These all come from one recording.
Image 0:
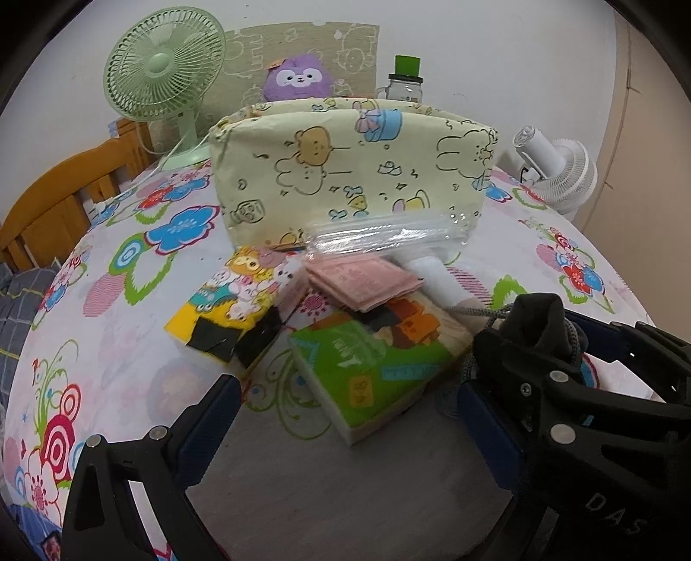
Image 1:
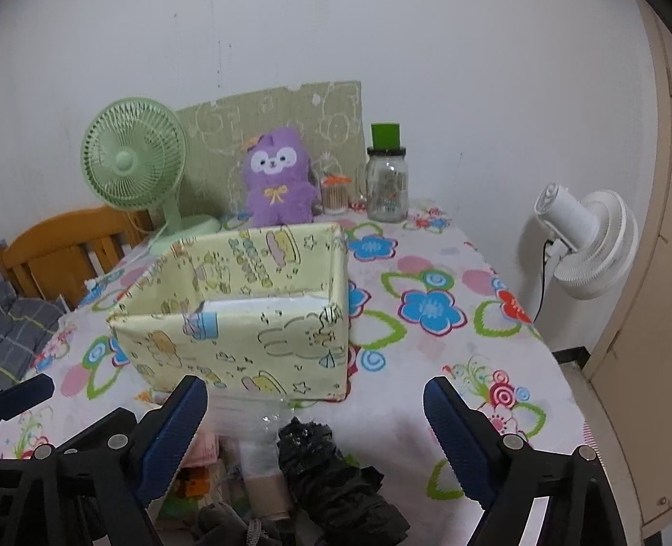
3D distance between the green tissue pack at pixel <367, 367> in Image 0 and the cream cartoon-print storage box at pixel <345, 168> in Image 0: 11.5 cm.
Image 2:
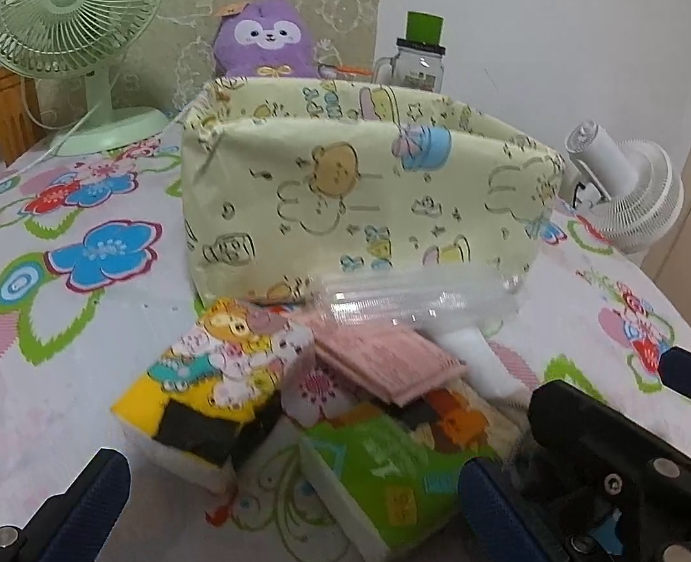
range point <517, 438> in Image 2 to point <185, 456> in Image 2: 11.9 cm.
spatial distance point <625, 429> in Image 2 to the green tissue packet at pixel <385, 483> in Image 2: 7.4 cm.
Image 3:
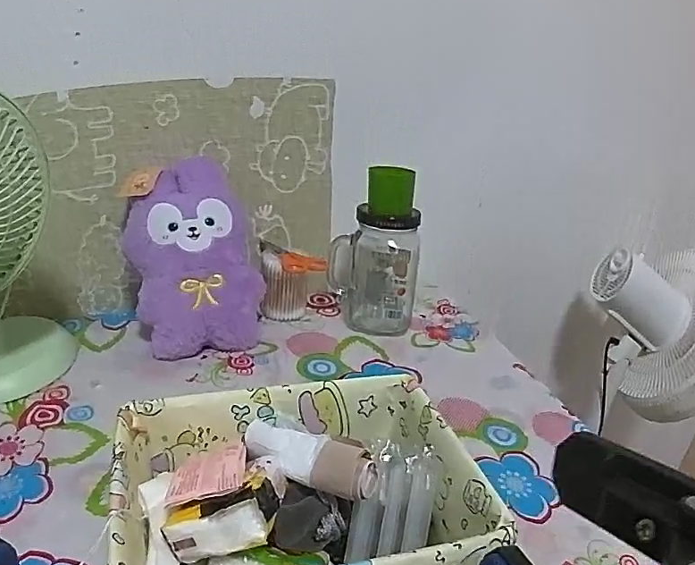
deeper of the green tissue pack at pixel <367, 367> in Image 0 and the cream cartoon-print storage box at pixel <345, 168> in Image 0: The cream cartoon-print storage box.
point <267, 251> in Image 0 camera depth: 15.2 cm.
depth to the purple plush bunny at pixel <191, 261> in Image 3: 54.8 cm.
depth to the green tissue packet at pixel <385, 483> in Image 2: 11.2 cm.
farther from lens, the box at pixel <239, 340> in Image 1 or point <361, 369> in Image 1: Point <361, 369> in Image 1.
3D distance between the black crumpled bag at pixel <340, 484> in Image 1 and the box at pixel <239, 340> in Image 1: 11.8 cm.
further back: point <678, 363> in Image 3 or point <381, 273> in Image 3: Point <678, 363> in Image 3.
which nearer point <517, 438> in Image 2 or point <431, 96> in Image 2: Point <517, 438> in Image 2.
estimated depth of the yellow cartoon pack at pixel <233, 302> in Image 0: 12.7 cm.
